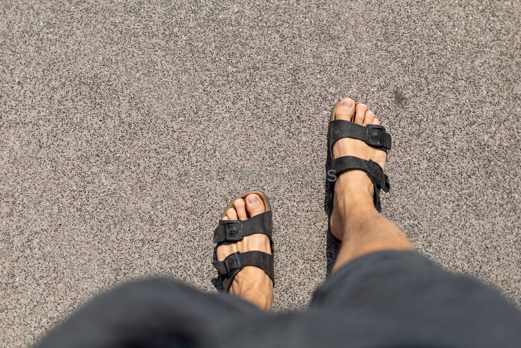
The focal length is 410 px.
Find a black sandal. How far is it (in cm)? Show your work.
Position in the image: (356, 162)
Edges: (339, 245), (355, 104)
Size in the image = sqrt((355 - 339)^2 + (245 - 104)^2) = 142 px
Physical size ≈ 26.3 cm
Distance from the camera = focal length * physical size / size in the image = 410 * 26.3 / 142 = 75.9 cm
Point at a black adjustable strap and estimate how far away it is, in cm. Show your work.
Position in the image: (242, 263)
Edges: (217, 269), (272, 260)
Size in the image = sqrt((272 - 217)^2 + (269 - 260)^2) = 56 px
Physical size ≈ 10.3 cm
Distance from the camera = focal length * physical size / size in the image = 410 * 10.3 / 56 = 75.4 cm
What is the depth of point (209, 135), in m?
0.775
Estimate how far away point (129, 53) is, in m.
0.797
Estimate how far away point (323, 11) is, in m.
0.798
